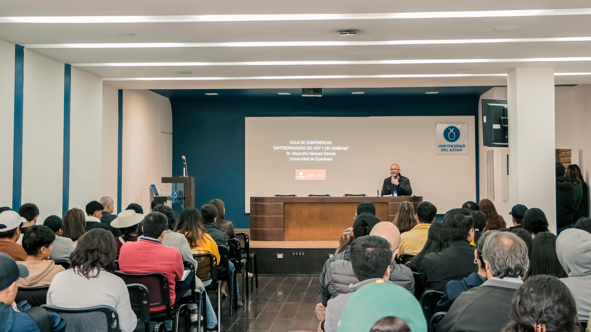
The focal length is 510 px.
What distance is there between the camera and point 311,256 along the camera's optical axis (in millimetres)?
7785

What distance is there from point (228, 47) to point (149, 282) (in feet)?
12.3

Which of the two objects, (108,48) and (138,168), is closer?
(108,48)

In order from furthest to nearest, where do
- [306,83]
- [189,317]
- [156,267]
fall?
[306,83]
[189,317]
[156,267]

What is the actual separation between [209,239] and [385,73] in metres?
4.54

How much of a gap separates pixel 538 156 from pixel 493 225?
291 cm

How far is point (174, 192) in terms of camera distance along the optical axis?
10789 mm

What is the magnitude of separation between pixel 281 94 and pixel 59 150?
5.38m

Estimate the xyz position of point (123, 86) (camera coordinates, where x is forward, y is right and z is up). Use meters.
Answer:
(9.16, -3.08, 1.43)

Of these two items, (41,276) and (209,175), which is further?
(209,175)

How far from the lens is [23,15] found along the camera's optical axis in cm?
504

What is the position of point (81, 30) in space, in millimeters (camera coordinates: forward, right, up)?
(5508, -2309, 1467)

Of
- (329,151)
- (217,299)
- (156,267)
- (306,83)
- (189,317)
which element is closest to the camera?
(156,267)

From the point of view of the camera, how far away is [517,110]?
25.3 feet

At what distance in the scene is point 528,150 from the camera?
7.77 m

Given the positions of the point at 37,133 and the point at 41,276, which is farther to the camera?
the point at 37,133

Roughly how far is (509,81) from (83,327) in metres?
7.39

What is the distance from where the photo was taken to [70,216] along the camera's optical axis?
4.69 metres

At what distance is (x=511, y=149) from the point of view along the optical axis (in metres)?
7.97

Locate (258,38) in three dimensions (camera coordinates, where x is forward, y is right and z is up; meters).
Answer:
(6.00, -0.44, 1.50)

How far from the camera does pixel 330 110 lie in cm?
1191

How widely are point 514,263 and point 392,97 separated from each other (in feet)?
32.3

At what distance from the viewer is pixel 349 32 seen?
5.68 meters
